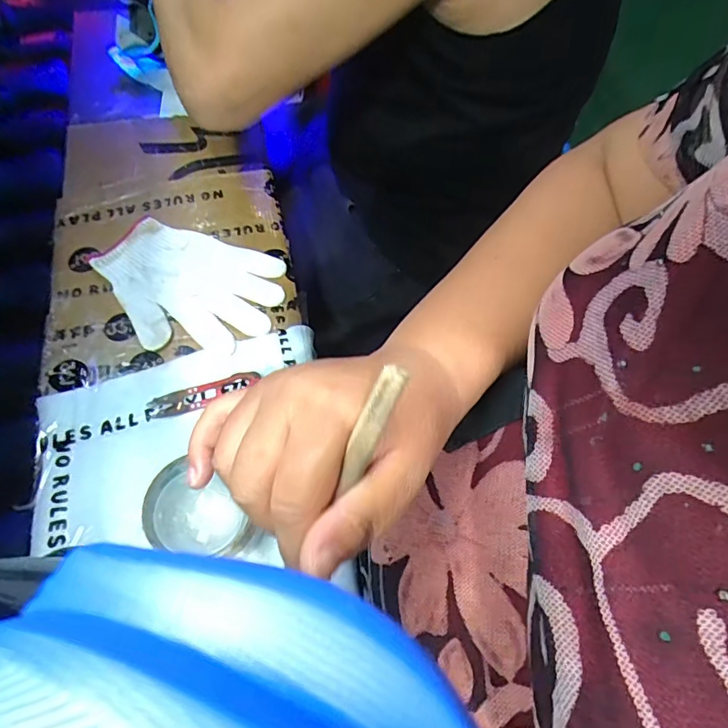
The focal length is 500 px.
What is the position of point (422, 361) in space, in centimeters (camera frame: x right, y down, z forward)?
(2.8, -0.1, 23.8)

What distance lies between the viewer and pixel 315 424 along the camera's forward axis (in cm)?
19.0

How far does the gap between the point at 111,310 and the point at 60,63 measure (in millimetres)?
514

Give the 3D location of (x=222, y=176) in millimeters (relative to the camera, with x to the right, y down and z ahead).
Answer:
(-172, -228, 604)

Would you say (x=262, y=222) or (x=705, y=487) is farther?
(x=262, y=222)

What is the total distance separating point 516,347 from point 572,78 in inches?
16.72

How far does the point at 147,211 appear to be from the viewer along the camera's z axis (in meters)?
0.57

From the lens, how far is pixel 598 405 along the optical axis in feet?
0.58

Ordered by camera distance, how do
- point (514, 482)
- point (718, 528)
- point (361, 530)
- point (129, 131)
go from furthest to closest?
point (129, 131) > point (514, 482) > point (361, 530) > point (718, 528)

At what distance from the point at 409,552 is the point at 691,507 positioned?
16.5 centimetres

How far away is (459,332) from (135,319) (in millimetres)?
371

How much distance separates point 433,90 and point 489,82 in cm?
6.0

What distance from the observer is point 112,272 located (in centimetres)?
52.3

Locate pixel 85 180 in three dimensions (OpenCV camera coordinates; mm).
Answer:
(-335, -220, 597)

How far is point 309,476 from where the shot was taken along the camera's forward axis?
186mm

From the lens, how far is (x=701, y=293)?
0.17m

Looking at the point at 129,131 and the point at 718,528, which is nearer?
the point at 718,528

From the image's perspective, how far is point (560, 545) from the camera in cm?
17.7

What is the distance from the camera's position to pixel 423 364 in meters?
0.24

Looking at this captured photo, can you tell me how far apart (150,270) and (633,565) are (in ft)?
1.67

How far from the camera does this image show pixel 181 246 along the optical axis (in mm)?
540

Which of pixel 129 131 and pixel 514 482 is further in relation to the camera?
pixel 129 131

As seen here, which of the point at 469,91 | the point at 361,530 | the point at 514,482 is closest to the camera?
the point at 361,530
